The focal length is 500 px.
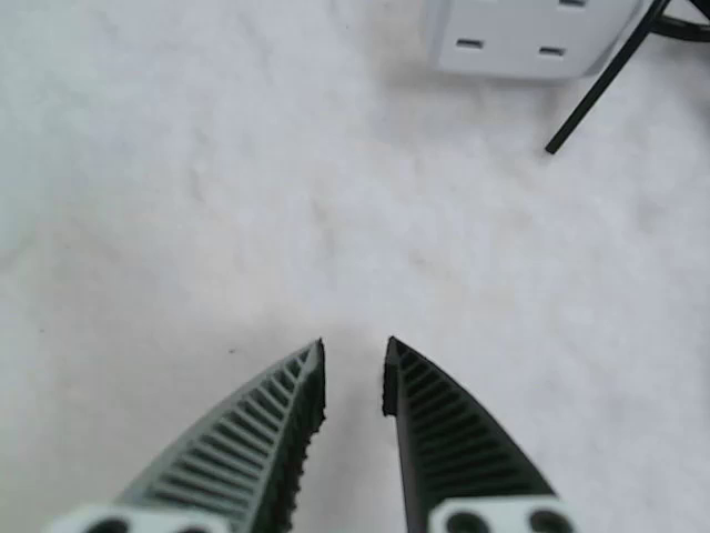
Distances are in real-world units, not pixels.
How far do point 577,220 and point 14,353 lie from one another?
0.172 metres

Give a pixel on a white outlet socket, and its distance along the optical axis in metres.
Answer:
(521,38), 0.123 metres

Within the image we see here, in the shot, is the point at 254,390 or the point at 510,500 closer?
the point at 510,500

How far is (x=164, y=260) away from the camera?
0.503 ft

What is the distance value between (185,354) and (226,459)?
66 mm

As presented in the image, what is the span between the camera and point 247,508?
0.261ft

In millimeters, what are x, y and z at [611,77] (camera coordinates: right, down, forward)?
(65, -48, 127)

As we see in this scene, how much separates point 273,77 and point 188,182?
4.2 centimetres

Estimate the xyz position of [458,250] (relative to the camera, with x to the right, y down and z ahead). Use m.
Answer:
(0.029, -0.004, 0.140)

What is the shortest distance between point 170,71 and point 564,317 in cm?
14.1

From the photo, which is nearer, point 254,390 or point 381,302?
point 254,390

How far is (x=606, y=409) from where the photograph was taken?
12.8 cm

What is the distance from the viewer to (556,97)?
0.465 feet

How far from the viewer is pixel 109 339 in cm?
15.2

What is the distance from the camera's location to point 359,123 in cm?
15.0

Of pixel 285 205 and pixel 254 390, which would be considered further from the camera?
pixel 285 205

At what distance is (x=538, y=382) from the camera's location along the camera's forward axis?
13.2 centimetres

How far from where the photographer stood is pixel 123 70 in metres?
0.165
